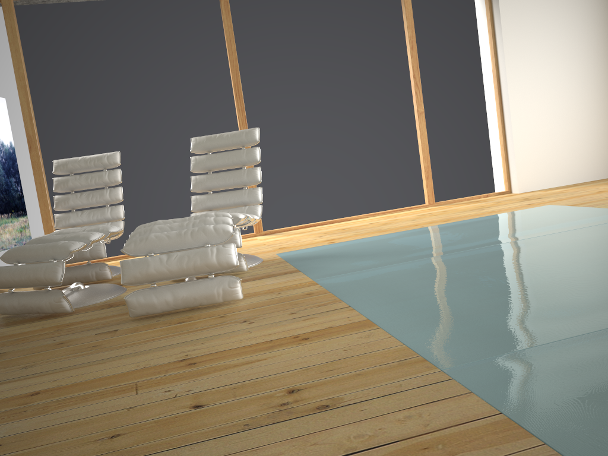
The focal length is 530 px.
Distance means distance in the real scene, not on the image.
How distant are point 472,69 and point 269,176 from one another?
2.50 metres

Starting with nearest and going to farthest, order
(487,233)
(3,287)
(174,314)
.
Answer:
(174,314) < (3,287) < (487,233)

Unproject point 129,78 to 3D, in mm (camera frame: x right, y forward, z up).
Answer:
(-1612, 4851, 1231)

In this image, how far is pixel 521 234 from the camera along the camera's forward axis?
3.37 metres

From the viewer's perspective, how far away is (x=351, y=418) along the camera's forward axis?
4.29ft

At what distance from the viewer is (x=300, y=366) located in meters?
1.70

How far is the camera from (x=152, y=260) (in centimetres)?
254

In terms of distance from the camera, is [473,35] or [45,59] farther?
[473,35]

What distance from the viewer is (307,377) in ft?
5.24

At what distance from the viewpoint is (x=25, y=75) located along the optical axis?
463 centimetres

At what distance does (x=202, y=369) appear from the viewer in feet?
5.88

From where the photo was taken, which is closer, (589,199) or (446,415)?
(446,415)

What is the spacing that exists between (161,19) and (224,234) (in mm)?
3056

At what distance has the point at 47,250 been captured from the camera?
2991mm

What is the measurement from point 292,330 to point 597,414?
3.75 feet

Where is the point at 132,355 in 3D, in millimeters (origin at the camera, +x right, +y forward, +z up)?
(-666, 2038, -557)

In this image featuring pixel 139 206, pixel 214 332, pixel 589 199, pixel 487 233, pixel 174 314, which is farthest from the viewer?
pixel 139 206

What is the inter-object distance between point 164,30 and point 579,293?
4222mm

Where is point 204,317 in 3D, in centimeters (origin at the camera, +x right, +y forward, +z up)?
(-46, 245, -49)

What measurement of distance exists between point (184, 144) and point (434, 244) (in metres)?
2.66

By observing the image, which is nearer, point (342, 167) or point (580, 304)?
point (580, 304)

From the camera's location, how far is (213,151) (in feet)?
13.5

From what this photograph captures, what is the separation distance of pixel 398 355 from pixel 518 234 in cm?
207
